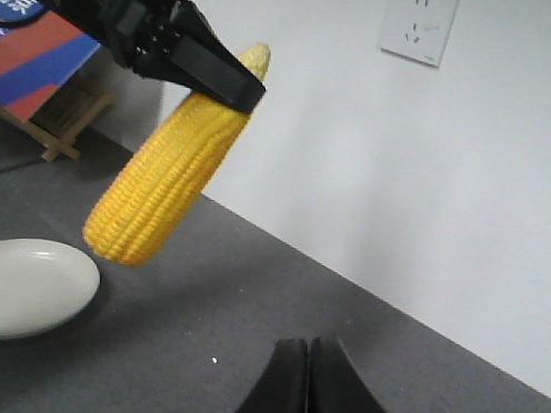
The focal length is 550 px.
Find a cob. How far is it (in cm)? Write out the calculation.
Position in the image: (163, 178)
Endpoints: (105, 257), (219, 103)
Size in pixels = √((219 - 105)² + (257 - 103)²) = 192 px
True size ≈ 12.5 cm
Distance = focal length × true size / size in pixels = 550 × 12.5 / 192 = 35.8 cm
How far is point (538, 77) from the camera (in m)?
0.62
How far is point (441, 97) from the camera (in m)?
0.69
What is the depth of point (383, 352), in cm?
75.3
